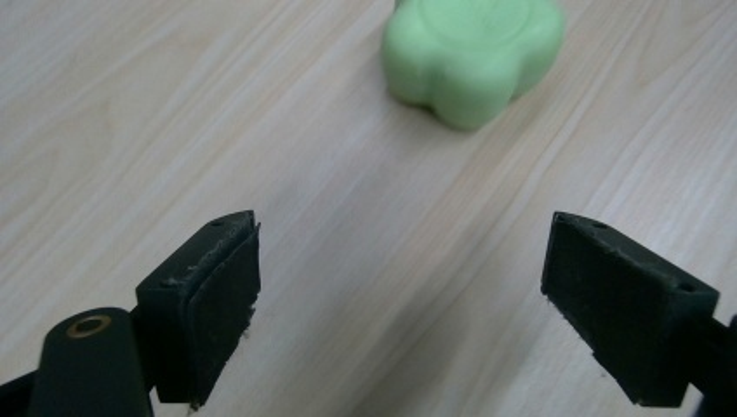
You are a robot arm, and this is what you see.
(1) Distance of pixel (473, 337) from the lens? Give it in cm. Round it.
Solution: Its depth is about 13 centimetres.
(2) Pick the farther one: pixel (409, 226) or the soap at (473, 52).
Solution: Pixel (409, 226) is the farther one.
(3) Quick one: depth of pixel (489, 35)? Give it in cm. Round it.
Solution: 13 centimetres from the camera.
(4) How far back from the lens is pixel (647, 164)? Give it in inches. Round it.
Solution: I'd estimate 6 inches.
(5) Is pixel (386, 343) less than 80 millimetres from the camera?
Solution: No.
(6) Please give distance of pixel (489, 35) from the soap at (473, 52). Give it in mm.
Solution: Roughly 9 millimetres in a straight line.
